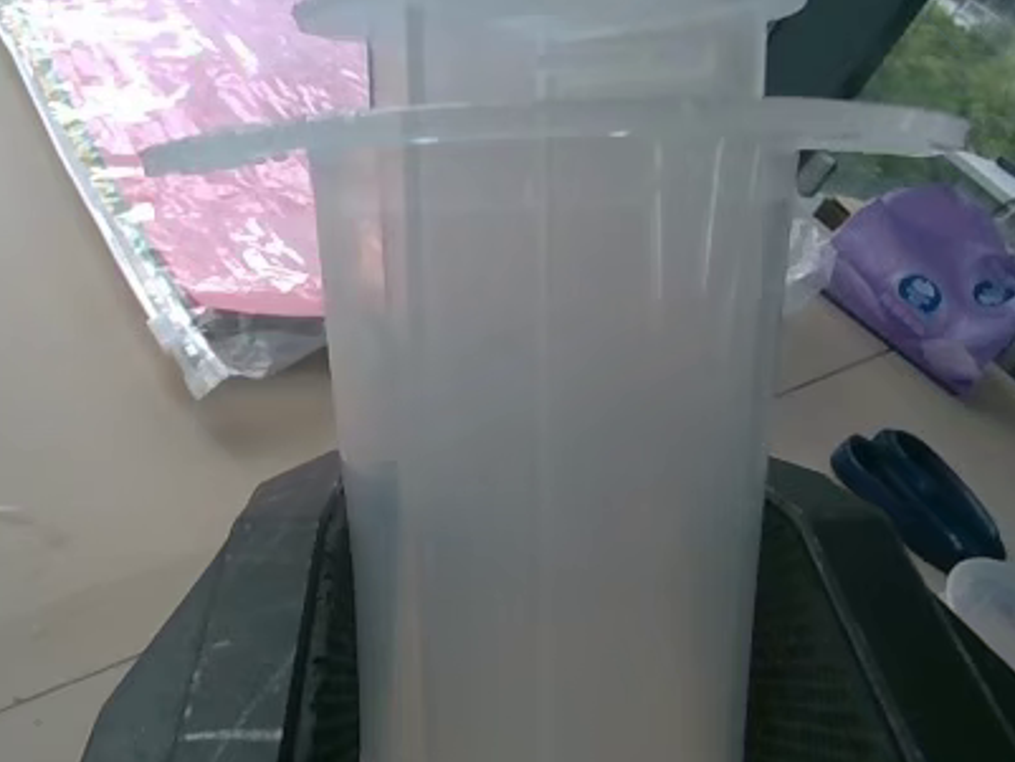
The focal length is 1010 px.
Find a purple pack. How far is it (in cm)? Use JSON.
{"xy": [925, 274], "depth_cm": 57.9}
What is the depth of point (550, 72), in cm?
6.9
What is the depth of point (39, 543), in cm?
22.2
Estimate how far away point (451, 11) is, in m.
0.069
